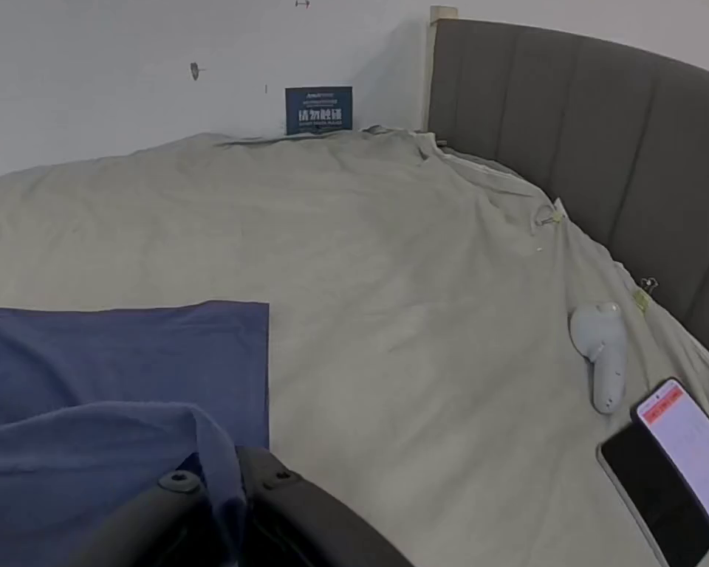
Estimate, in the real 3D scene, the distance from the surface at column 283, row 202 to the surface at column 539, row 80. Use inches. 18.9 in
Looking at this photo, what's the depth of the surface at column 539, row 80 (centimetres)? 62.4 cm
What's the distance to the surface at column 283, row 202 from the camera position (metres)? 0.625 m
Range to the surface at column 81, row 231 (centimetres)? 52.3 cm
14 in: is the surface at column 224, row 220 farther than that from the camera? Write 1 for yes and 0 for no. 1
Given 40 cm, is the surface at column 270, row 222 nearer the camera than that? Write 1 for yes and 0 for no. 0
